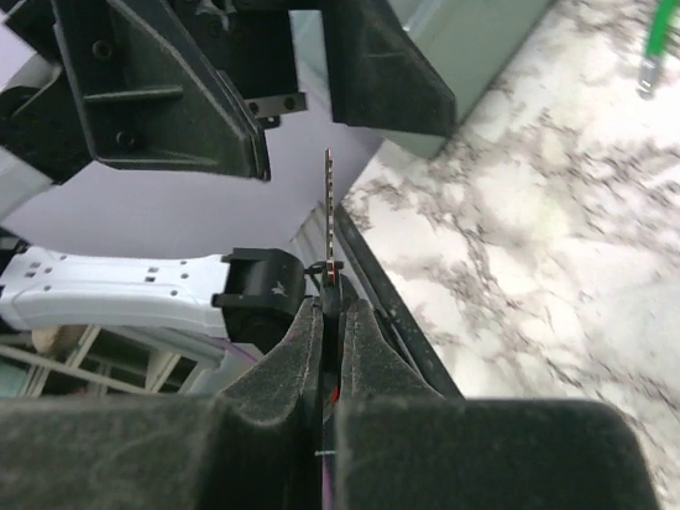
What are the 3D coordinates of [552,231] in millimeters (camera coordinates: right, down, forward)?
(161, -18, 360)

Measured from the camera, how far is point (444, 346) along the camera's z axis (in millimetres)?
403

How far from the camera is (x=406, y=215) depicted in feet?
1.76

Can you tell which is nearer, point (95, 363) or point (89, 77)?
point (89, 77)

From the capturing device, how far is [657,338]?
26.5cm

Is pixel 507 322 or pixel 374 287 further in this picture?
pixel 374 287

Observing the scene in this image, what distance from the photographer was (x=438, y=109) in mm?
173

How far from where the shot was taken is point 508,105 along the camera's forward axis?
1.544 feet

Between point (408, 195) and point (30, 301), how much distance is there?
1.255 feet

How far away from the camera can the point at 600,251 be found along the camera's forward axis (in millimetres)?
319

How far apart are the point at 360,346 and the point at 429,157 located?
46.3 cm

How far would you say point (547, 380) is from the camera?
1.021 ft

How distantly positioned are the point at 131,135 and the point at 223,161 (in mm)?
59

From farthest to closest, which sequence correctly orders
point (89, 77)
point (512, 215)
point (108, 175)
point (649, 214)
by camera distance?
point (108, 175) > point (512, 215) > point (649, 214) > point (89, 77)

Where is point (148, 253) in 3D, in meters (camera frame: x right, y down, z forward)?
(-0.281, -0.002, 0.726)

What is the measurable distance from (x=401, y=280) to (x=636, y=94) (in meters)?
0.26

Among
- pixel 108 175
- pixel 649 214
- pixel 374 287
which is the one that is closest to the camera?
pixel 649 214

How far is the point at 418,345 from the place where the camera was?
433 mm

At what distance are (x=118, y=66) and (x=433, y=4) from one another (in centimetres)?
35.4

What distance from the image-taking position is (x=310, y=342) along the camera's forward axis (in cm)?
10.7

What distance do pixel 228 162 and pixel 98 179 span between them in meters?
0.59

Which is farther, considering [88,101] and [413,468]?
[88,101]

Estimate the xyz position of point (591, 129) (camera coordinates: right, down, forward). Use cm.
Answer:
(19.9, -10.0, 37.0)
